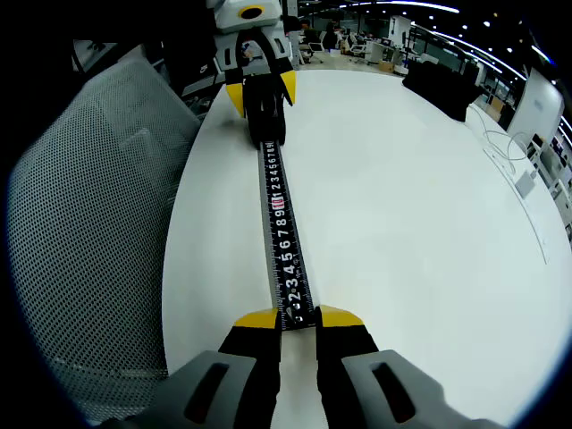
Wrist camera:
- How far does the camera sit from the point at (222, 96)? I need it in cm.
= 36.8
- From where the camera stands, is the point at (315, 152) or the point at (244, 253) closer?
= point at (244, 253)
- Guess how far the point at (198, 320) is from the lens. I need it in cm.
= 12.4
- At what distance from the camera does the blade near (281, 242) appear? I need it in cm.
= 14.6
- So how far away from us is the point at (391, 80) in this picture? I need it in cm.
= 43.0
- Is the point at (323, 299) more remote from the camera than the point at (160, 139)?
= no
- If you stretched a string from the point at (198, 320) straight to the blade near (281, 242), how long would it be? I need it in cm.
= 9.5
